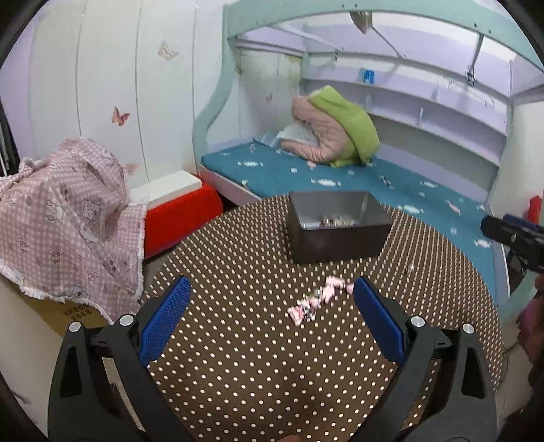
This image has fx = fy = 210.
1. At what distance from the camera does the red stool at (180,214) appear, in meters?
Estimated at 1.16 m.
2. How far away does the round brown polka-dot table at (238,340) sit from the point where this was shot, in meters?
Roughly 0.20 m from the viewpoint.
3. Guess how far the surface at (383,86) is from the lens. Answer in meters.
1.25 m or so.
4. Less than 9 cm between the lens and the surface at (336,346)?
No
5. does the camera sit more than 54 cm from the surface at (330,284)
No
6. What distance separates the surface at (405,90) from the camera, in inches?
Maybe 45 in.
